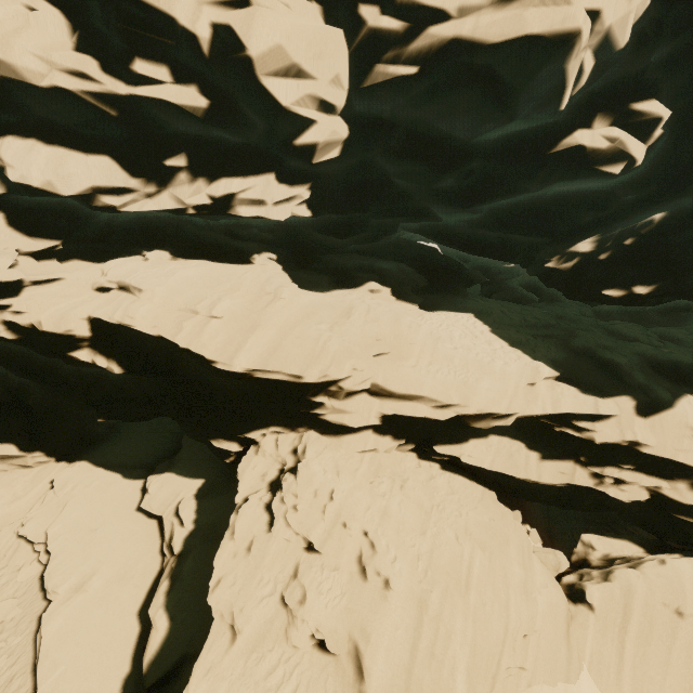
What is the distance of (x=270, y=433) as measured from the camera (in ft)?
42.9

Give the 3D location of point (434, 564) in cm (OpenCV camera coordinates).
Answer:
(231, 572, 909)

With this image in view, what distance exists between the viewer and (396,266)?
56.6 ft

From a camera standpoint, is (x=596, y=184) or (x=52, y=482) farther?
(x=52, y=482)

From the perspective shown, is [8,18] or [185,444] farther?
[185,444]

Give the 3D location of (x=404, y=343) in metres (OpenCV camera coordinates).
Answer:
(2.14, -0.10, 12.82)

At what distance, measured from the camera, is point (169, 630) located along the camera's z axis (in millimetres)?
10312

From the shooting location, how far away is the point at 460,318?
16.2m

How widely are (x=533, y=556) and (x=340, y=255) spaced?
14.2 meters

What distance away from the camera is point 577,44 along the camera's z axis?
839 centimetres

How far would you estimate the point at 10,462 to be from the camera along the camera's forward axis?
17.2 metres

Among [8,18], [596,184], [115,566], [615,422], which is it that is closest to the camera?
[8,18]

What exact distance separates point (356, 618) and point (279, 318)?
8437 millimetres

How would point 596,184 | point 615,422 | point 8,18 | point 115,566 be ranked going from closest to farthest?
point 8,18
point 615,422
point 115,566
point 596,184

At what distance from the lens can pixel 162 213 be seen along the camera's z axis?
43.6 ft

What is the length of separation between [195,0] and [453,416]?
13.1 meters

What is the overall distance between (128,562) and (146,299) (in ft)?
34.0

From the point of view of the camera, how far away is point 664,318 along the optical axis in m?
18.1

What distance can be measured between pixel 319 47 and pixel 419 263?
38.8 ft

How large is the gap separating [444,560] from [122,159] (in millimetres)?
14695

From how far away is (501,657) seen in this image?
8.71 metres

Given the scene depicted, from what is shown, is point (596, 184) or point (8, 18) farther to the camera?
point (596, 184)

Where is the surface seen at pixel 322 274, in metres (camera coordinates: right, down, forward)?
(-1.09, -3.21, 15.45)
